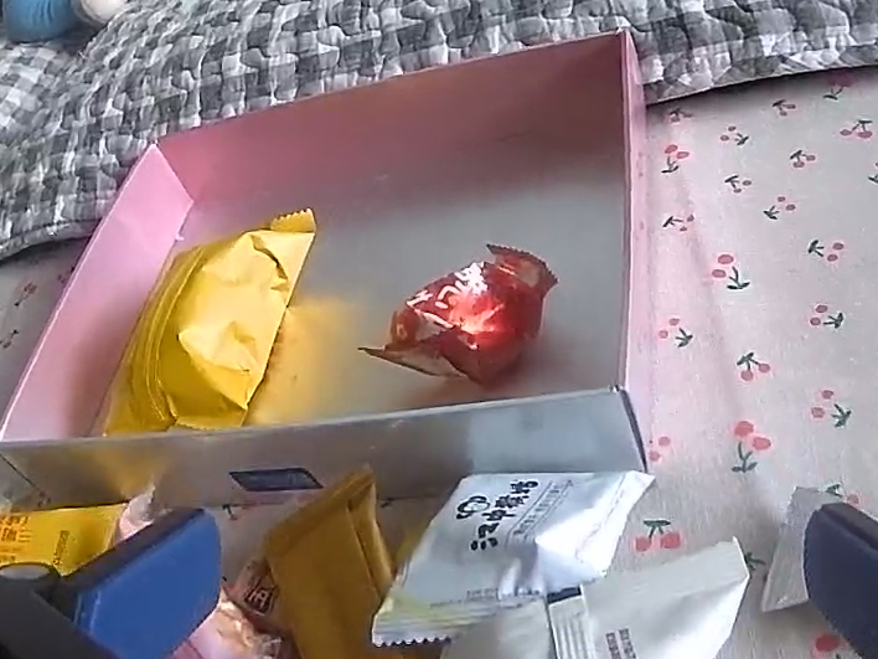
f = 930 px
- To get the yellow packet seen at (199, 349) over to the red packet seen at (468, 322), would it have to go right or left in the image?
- Right.
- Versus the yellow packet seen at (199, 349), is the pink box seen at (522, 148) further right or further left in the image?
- Right.
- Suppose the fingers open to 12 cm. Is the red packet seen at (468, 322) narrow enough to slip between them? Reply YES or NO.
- YES.
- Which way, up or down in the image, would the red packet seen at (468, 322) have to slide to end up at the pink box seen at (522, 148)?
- Up.
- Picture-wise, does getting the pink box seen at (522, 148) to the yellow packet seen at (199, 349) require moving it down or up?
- Down.
